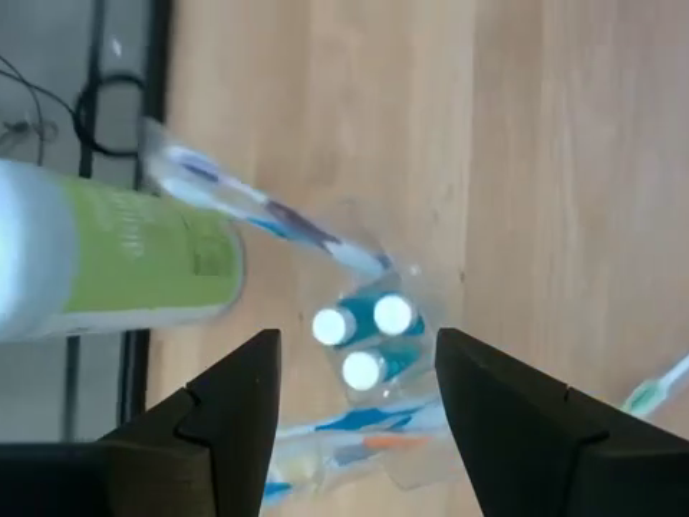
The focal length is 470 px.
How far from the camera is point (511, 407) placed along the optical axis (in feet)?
0.245

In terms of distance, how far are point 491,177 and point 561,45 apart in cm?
10.2

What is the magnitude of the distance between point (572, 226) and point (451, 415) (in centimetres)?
27.1

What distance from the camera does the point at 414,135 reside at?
1.220 ft

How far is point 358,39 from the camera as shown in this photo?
1.291 feet

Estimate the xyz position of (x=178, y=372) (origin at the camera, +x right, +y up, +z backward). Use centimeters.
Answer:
(-16.1, -11.1, -43.9)

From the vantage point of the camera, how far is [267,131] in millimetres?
419

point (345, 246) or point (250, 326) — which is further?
point (250, 326)

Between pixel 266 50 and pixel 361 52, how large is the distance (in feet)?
0.307

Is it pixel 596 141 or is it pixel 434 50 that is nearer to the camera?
pixel 596 141

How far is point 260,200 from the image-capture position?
0.279 m

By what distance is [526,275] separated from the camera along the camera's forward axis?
1.108 feet

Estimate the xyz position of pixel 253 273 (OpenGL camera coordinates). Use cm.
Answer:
(-8.3, -1.4, -41.6)

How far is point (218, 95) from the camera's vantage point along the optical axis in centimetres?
44.0

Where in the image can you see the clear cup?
(368, 338)

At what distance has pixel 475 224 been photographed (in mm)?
351

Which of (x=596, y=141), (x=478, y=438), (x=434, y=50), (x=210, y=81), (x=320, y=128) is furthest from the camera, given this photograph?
(x=210, y=81)

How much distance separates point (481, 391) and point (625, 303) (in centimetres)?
28.0
